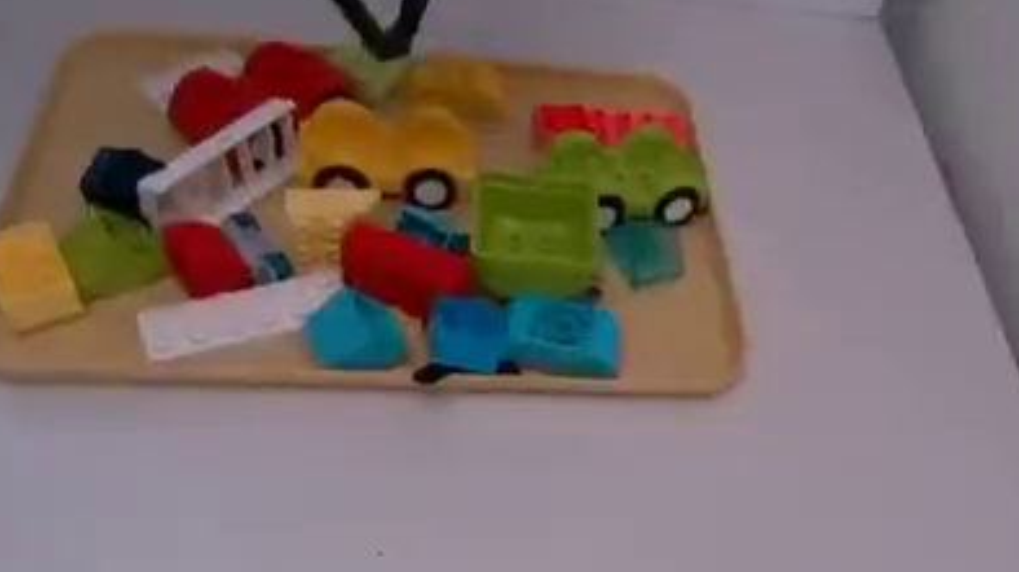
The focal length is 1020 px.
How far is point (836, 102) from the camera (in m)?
0.72
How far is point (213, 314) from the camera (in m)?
0.49
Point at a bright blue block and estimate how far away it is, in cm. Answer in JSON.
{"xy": [469, 327], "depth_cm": 48.7}
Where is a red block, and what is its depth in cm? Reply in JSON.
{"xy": [389, 265], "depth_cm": 50.0}
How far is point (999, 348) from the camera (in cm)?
59.5
